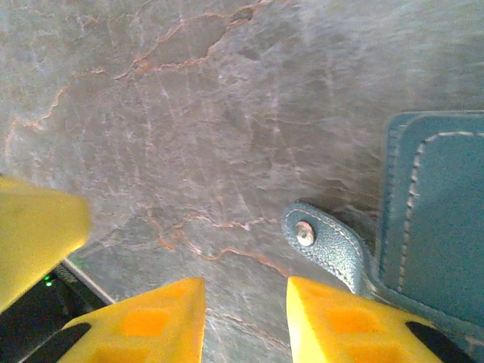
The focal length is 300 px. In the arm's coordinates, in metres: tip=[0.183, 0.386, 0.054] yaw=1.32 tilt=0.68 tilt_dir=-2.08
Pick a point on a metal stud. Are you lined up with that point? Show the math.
Metal stud: at (305, 234)
Going straight down, the gripper lands at: (296, 248)
Offset right in the image: about 0.004 m
Offset up in the image: about 0.008 m
Image right, in the arm's axes = (cos(yaw), sin(yaw)) = (cos(1.32), sin(1.32)) = (0.248, 0.969)
Image up, in the arm's axes = (-sin(yaw), cos(yaw)) = (-0.969, 0.248)
Move = offset right * image right + offset up * image up = 0.004 * (0.248, 0.969) + 0.008 * (-0.969, 0.248) = (-0.007, 0.006) m
Target = tip + move = (0.183, 0.386) + (-0.007, 0.006) = (0.176, 0.392) m
Length of the move = sqrt((-0.007)^2 + 0.006^2) = 0.009 m
Lined up (within 0.02 m)? 0.009 < 0.02, so yes
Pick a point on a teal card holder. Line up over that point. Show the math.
Teal card holder: at (439, 212)
Going straight down, the gripper lands at: (296, 248)
Offset right in the image: about 0.044 m
Offset up in the image: about 0.032 m
Image right, in the arm's axes = (cos(yaw), sin(yaw)) = (cos(1.32), sin(1.32)) = (0.248, 0.969)
Image up, in the arm's axes = (-sin(yaw), cos(yaw)) = (-0.969, 0.248)
Move = offset right * image right + offset up * image up = 0.044 * (0.248, 0.969) + 0.032 * (-0.969, 0.248) = (-0.020, 0.051) m
Target = tip + move = (0.183, 0.386) + (-0.020, 0.051) = (0.163, 0.437) m
Length of the move = sqrt((-0.020)^2 + 0.051^2) = 0.055 m
Lined up to begin with (within 0.02 m)? 0.055 >= 0.02, so no
